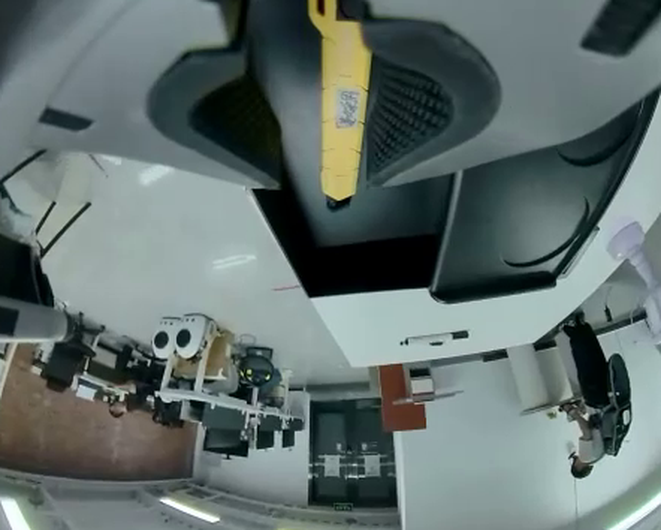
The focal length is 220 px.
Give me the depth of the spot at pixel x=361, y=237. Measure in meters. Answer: 0.25 meters.
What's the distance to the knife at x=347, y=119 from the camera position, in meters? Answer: Estimated at 0.14 meters.
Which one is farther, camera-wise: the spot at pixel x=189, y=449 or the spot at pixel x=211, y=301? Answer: My answer is the spot at pixel x=189, y=449.
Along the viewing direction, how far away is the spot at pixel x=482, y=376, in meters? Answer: Maybe 2.16 meters.
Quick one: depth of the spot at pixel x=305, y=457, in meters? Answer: Looks like 3.87 meters.
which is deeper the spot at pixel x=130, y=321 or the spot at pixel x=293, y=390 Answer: The spot at pixel x=293, y=390 is more distant.
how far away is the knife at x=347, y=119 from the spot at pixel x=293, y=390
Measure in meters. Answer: About 5.69 meters.
